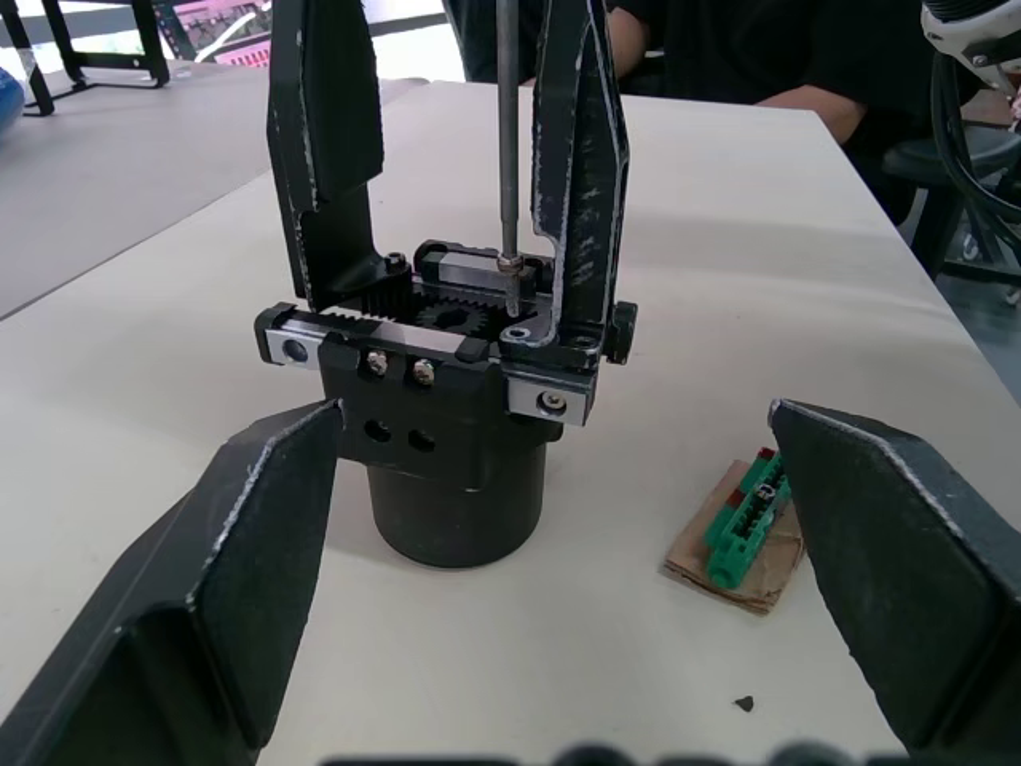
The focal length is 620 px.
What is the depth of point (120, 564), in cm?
6.1
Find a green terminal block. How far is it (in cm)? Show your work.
Location: (736, 535)
Opposite edges: (725, 506), (767, 531)
Apparent size = √((767 - 725)² + (531 - 506)²) = 49 px
Actual size ≈ 1.3 cm
Depth = focal length × actual size / apparent size = 620 × 1.3 / 49 = 16.4 cm
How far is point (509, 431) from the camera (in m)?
0.134
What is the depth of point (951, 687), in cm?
6.1
